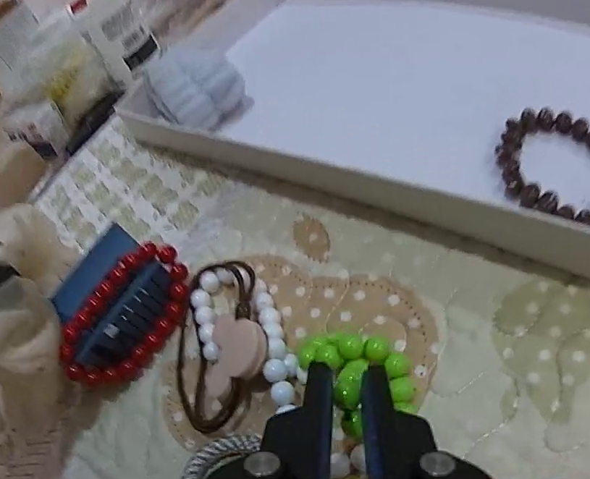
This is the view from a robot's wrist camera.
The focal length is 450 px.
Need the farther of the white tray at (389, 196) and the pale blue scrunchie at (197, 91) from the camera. The pale blue scrunchie.
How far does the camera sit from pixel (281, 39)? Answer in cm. 32.9 cm.
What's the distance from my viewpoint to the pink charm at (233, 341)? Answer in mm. 173 mm.
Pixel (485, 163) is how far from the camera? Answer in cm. 19.4 cm.
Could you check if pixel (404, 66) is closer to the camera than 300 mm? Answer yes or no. Yes.
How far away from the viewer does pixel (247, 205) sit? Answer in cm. 23.6 cm.
